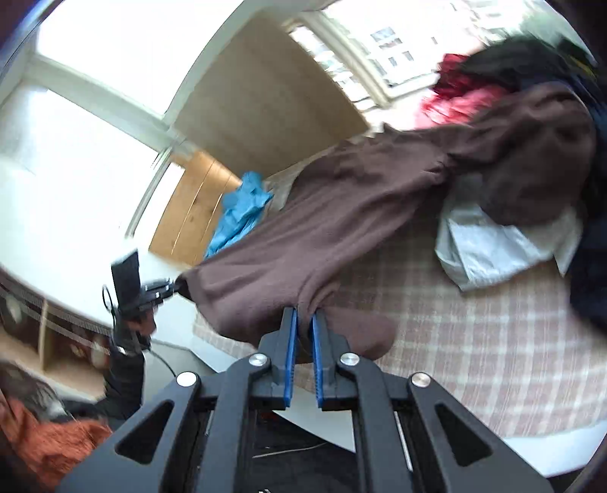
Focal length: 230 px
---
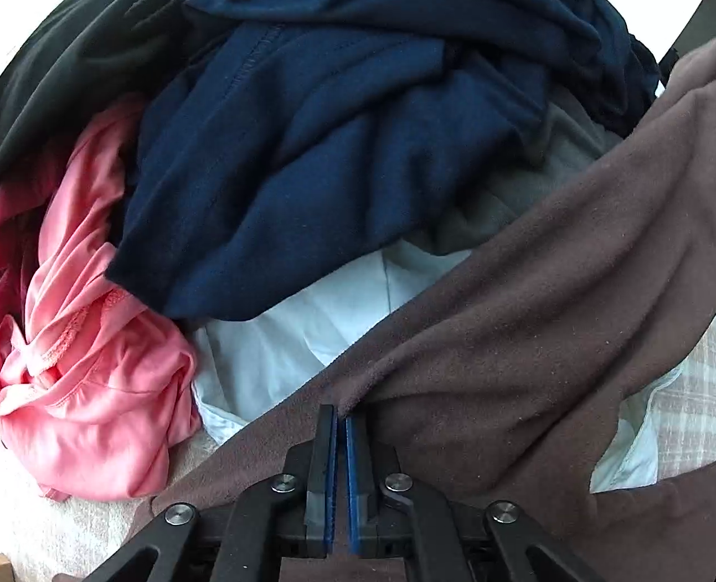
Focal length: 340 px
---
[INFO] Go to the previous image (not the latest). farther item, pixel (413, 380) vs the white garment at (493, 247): The white garment at (493, 247).
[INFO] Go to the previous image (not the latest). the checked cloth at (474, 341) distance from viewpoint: 201 mm.
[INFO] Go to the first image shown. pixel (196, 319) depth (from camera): 644 mm.
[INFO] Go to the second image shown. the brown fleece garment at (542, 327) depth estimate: 101 mm.
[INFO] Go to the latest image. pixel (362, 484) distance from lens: 70 mm.
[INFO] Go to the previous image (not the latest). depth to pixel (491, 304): 202 mm.
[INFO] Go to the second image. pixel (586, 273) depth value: 97 mm.
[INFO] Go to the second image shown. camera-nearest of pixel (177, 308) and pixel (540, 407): Pixel (540, 407).
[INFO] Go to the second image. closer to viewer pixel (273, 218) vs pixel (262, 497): Pixel (262, 497).
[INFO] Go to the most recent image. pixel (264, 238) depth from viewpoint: 115 mm.
